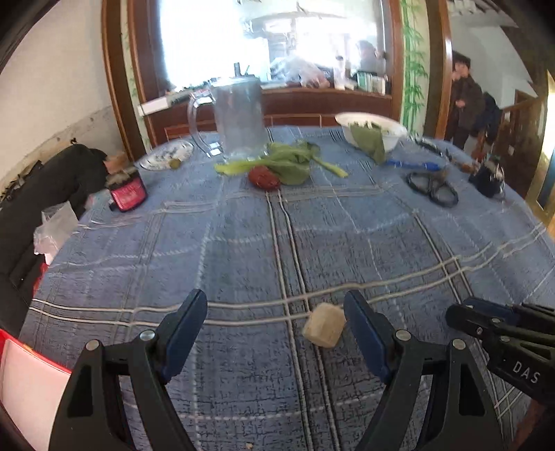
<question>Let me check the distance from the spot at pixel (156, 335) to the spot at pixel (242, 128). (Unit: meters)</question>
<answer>About 0.305 m</answer>
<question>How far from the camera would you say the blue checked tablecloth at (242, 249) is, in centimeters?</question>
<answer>About 19.7 cm</answer>
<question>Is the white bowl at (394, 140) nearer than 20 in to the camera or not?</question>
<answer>Yes</answer>
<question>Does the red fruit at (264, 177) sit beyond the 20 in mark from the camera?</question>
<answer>No</answer>
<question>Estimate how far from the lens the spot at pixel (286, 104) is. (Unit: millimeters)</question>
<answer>About 721 mm</answer>
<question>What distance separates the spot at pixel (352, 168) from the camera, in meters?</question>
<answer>About 0.309 m</answer>
